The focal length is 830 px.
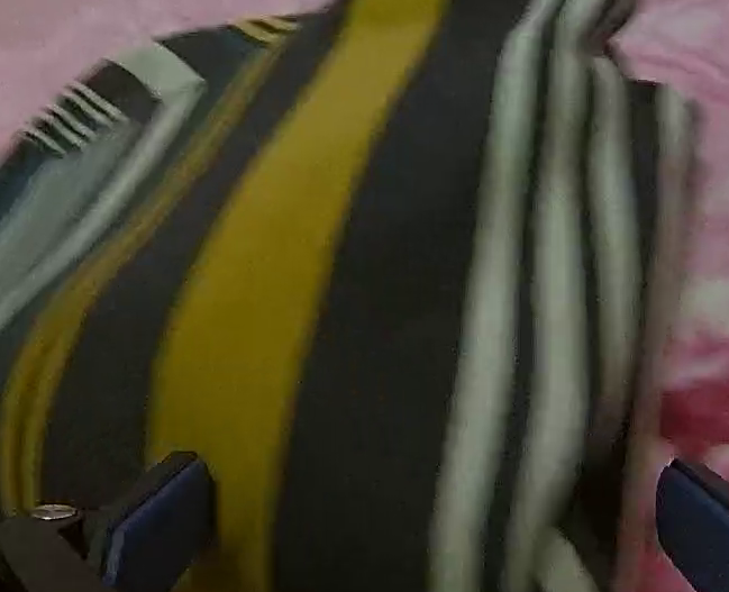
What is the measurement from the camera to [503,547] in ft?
0.465

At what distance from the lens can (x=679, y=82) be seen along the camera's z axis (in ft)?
1.177

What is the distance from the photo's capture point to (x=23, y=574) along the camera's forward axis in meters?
0.082

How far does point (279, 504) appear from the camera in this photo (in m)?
0.156

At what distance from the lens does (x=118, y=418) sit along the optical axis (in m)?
0.181

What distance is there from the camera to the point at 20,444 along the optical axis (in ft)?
0.626

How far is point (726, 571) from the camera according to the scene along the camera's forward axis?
104mm

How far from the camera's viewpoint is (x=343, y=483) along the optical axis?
15.4 cm

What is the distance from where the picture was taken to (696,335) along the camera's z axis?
0.232m
